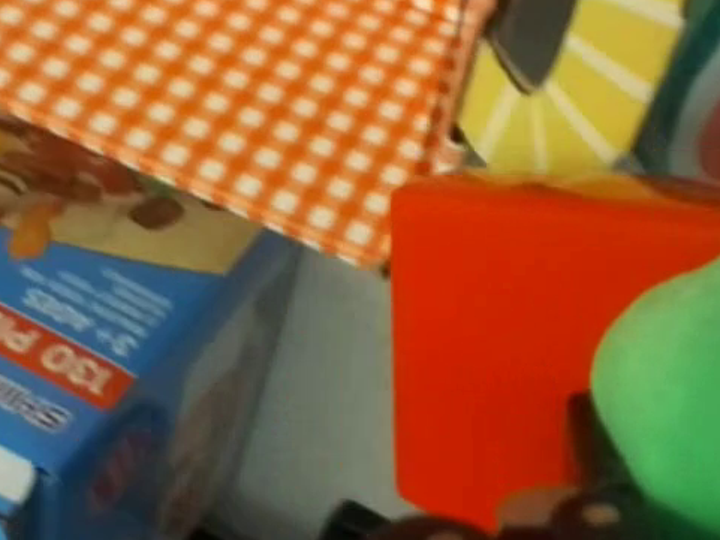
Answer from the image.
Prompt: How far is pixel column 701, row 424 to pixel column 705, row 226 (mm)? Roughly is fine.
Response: Approximately 55 mm.

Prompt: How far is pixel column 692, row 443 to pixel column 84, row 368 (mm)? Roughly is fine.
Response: Approximately 219 mm.

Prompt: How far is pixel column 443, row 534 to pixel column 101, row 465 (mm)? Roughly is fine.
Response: Approximately 215 mm.

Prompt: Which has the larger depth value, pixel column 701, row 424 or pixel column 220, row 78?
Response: Pixel column 220, row 78.

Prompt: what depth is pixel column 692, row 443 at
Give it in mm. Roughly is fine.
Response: Approximately 126 mm.

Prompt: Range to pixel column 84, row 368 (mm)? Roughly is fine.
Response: Approximately 312 mm.

